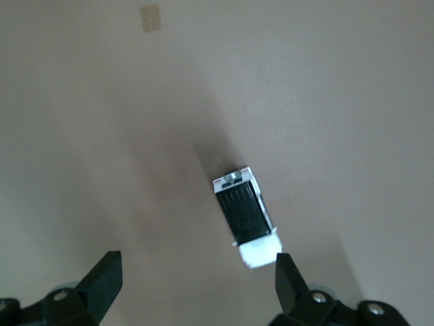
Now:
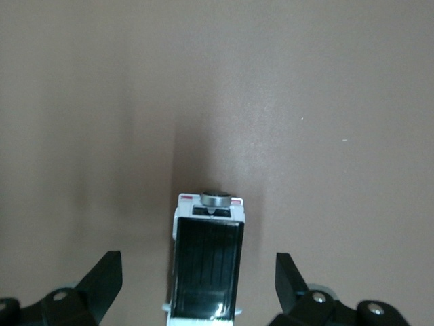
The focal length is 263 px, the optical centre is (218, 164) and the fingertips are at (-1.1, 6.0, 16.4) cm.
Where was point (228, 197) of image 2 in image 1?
[238, 170]
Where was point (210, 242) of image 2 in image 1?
[237, 198]
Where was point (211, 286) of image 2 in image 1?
[250, 220]
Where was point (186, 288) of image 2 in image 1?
[237, 227]
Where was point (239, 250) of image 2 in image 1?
[255, 195]
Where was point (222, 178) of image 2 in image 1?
[233, 158]
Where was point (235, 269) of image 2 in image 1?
[258, 206]
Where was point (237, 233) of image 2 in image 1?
[249, 187]
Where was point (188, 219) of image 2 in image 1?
[220, 192]
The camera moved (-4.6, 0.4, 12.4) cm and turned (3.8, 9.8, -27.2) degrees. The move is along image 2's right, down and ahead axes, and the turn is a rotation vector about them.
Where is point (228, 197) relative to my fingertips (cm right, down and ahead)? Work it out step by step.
Same point in image 1: (238, 170)
Lens distortion: small
Corrected for the turn = (238, 170) rotated by (-3.8, -9.8, 27.2) degrees = (185, 185)
Shift in x = 185 − 228 = -43 px
Pixels from centre = 185 − 218 = -33 px
Depth = (focal length × move right − pixels from centre × move ahead) ÷ shift = (263 × (-4.6) − (-33) × 12.4) ÷ (-43) = (-1209.8 − (-409.2)) ÷ (-43) = -800.6 ÷ (-43) = 18.6 cm
Right of the camera = (x − centre x) × depth ÷ focal length = (228 − 218) × 18.6 ÷ 263 = 0.7 cm
Down from the camera = (y − centre y) × depth ÷ focal length = (197 − 164) × 18.6 ÷ 263 = 2.3 cm
From the fingertips = (right, down, depth) − fingertips = (0.7, 2.3, 18.6) − (-1.1, 6.0, 16.4) = (1.8, -3.7, 2.2) cm
Would the fingertips close on that exact spot? no
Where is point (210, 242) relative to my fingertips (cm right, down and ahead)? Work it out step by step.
Same point in image 1: (237, 198)
Lens distortion: small
Corrected for the turn = (237, 198) rotated by (-3.8, -9.8, 27.2) degrees = (171, 210)
Shift in x = 171 − 210 = -39 px
Pixels from centre = 171 − 218 = -47 px
Depth = (focal length × move right − pixels from centre × move ahead) ÷ shift = (263 × (-4.6) − (-47) × 12.4) ÷ (-39) = (-1209.8 − (-582.8)) ÷ (-39) = -627 ÷ (-39) = 16.1 cm
Right of the camera = (x − centre x) × depth ÷ focal length = (210 − 218) × 16.1 ÷ 263 = -0.5 cm
Down from the camera = (y − centre y) × depth ÷ focal length = (242 − 164) × 16.1 ÷ 263 = 4.8 cm
From the fingertips = (right, down, depth) − fingertips = (-0.5, 4.8, 16.1) − (-1.1, 6.0, 16.4) = (0.6, -1.2, -0.3) cm
Would the fingertips close on that exact spot? maybe
